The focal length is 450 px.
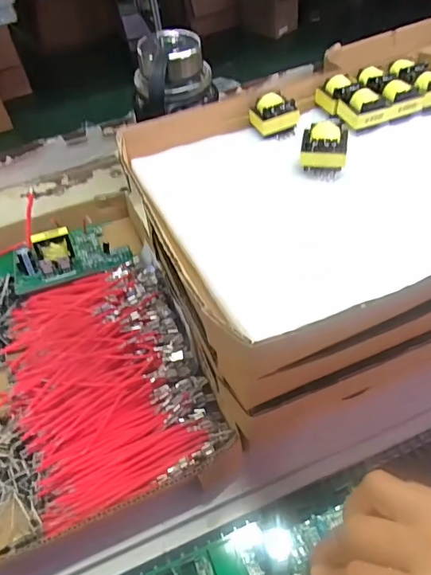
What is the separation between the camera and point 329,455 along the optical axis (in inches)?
12.56

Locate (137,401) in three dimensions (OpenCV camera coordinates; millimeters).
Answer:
(-57, 83, 324)

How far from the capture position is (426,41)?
0.629 metres

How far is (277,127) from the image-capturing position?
37.3 cm

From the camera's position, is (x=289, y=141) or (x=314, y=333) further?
(x=289, y=141)

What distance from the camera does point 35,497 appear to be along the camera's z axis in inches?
12.08

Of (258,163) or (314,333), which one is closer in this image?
(314,333)

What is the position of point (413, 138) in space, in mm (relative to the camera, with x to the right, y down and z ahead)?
(159, -120, 359)

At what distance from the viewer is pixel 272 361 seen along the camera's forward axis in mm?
230

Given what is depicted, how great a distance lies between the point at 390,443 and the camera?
0.332m

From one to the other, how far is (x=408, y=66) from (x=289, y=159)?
15.3cm

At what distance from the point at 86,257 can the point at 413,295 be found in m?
0.309

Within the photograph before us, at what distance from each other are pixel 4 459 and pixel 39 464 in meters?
0.033

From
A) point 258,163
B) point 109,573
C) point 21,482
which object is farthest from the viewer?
point 258,163

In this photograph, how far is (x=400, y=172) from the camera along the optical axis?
329mm

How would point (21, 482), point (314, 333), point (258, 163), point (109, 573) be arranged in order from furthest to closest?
point (258, 163), point (21, 482), point (109, 573), point (314, 333)

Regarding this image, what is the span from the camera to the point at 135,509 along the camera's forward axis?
279mm

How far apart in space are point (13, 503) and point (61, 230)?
0.770ft

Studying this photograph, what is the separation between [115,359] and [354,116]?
0.900 feet

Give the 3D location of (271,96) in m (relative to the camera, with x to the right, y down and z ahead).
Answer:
(0.047, -0.161, 0.375)

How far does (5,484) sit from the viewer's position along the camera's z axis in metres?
0.317

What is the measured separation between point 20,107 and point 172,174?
2.485 meters

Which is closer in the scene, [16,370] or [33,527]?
[33,527]
